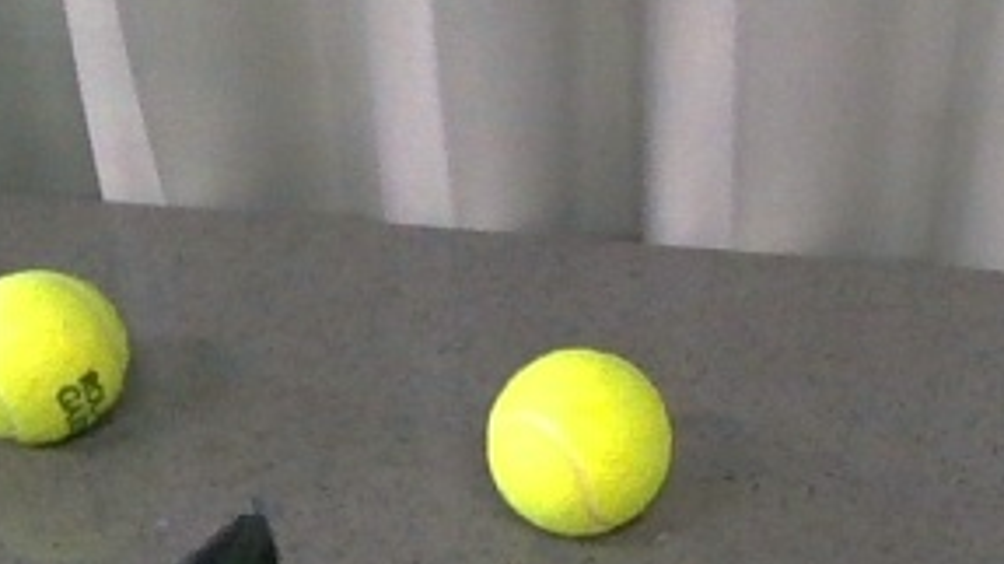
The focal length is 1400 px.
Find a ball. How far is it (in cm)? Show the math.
Position in the image: (575, 429)
Endpoints: (578, 348), (578, 534)
Size in the image = 534 - 348 = 186 px
Physical size ≈ 6.8 cm
Depth = focal length * physical size / size in the image = 1400 * 6.8 / 186 = 51.2 cm
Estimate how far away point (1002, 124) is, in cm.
68.4
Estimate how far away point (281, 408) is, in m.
0.598
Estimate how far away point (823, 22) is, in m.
0.662
